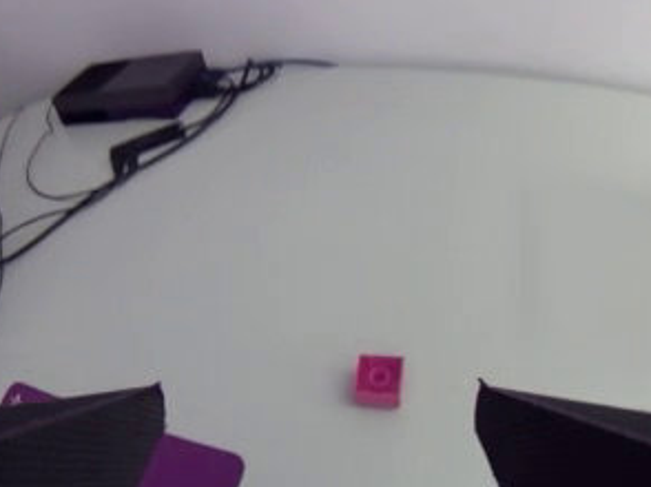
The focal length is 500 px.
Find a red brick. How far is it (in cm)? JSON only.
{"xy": [381, 381], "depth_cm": 33.7}
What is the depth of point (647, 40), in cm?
51.4
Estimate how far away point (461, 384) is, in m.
0.344
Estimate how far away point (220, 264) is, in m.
0.461
